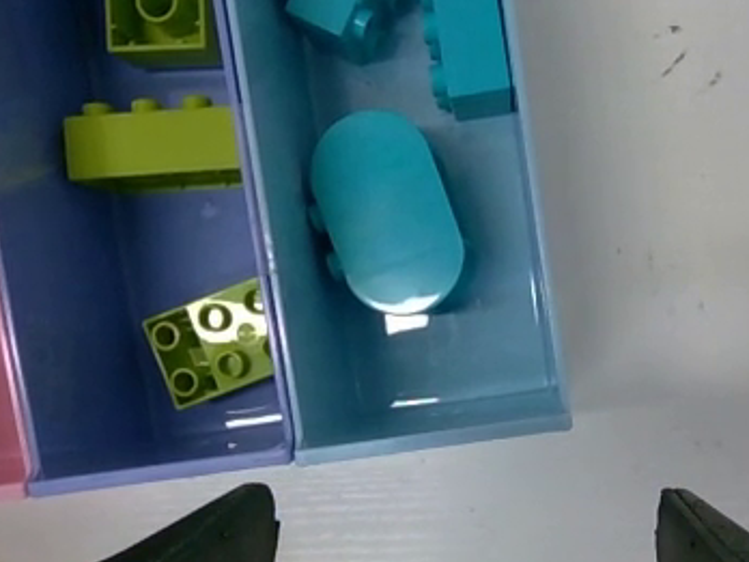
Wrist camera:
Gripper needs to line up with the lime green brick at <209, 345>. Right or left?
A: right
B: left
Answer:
B
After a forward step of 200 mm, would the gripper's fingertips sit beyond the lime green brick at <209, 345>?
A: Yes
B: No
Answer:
A
